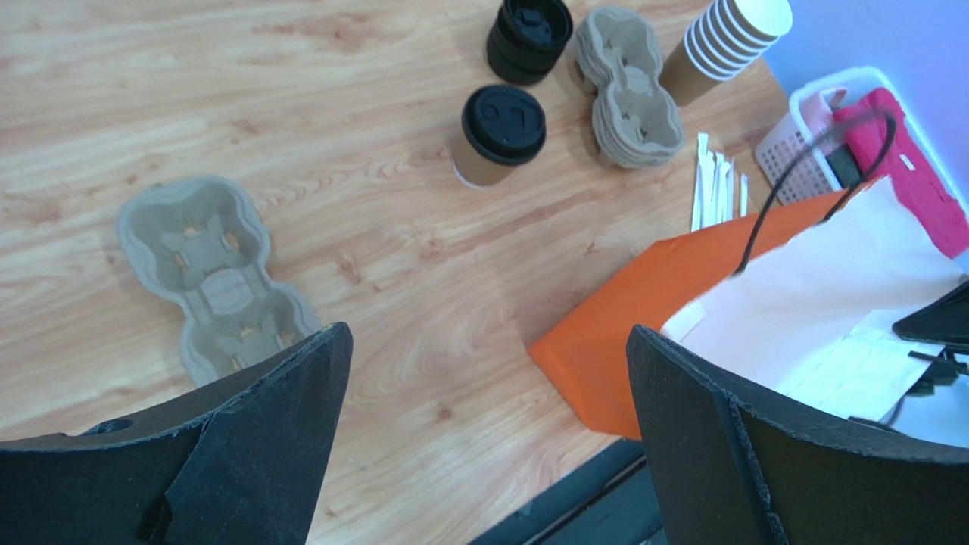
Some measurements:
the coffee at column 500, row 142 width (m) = 0.081
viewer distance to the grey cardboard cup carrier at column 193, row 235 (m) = 0.450
